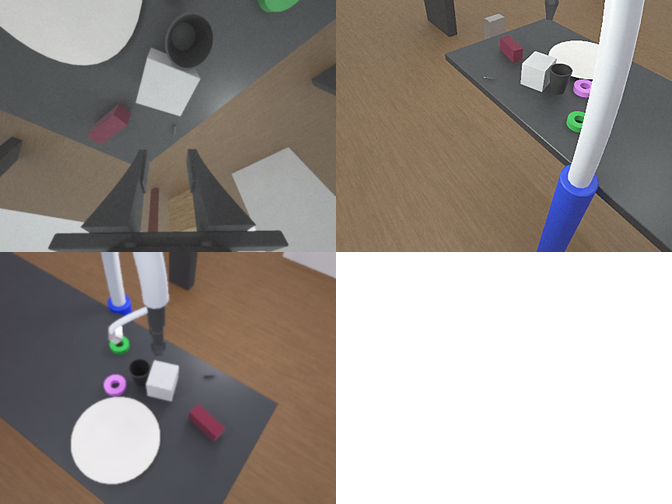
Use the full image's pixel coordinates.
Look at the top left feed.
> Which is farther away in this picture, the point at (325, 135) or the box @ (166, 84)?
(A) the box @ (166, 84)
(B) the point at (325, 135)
(B)
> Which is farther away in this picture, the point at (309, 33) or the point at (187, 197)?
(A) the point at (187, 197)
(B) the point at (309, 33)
(A)
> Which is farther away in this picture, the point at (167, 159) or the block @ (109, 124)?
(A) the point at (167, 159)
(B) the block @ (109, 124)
(A)
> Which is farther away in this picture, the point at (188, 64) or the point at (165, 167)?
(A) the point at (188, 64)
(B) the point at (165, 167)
(B)
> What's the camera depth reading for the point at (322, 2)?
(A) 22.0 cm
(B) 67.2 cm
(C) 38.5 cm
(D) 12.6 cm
(A)
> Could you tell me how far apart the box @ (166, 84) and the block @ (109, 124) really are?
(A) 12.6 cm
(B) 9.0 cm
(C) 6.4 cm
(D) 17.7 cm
(D)
